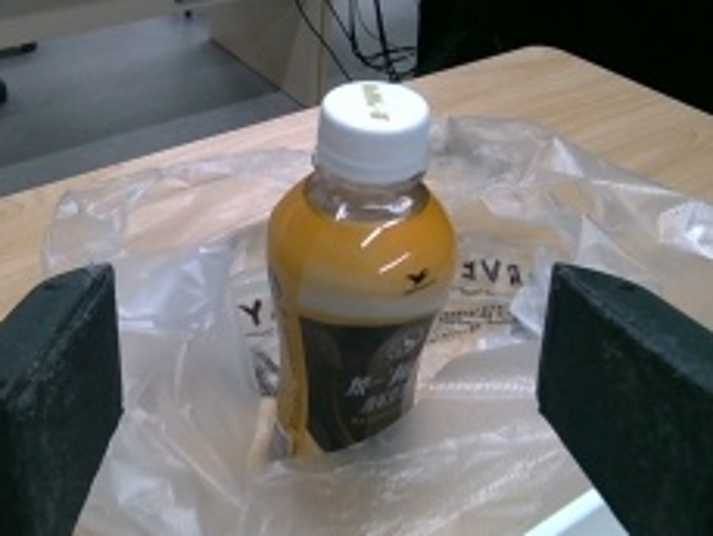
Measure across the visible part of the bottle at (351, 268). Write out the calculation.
Real size ≈ 5.5 cm
Endpoints: (269, 268), (456, 268)
Size in the image = 456 - 269 = 187 px
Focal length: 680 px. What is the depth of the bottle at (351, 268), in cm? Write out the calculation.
Distance from the camera = focal length * real size / size in the image = 680 * 5.5 / 187 = 20.0 cm
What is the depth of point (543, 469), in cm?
18.3
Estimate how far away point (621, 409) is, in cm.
8.2
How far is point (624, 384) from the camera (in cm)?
8.1
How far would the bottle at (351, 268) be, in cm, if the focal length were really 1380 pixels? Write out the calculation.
Distance from the camera = focal length * real size / size in the image = 1380 * 5.5 / 187 = 40.6 cm
